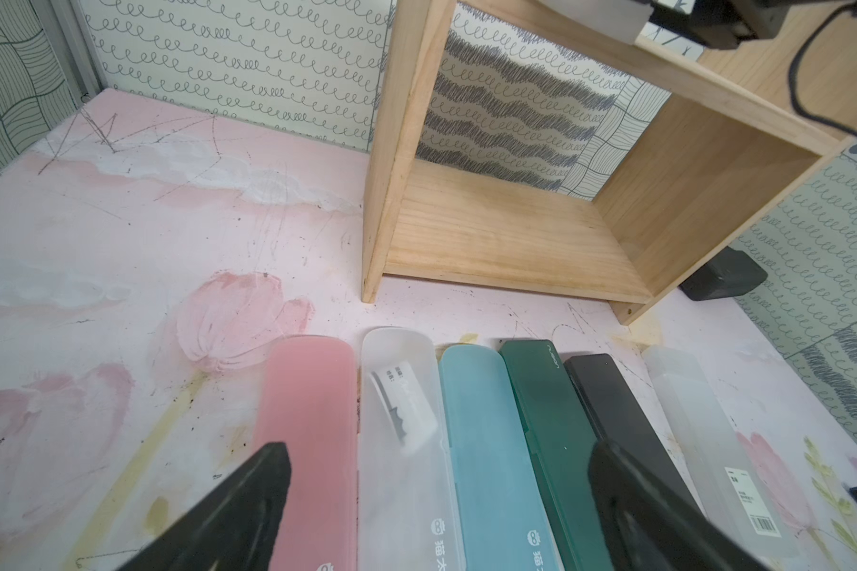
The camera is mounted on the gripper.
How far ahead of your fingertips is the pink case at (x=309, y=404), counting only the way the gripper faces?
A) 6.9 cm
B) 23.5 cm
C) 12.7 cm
C)
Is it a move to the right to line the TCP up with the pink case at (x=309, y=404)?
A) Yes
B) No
B)
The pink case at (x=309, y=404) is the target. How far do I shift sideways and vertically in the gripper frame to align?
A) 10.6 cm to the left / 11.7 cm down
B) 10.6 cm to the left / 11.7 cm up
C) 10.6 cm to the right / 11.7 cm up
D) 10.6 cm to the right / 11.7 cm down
A)
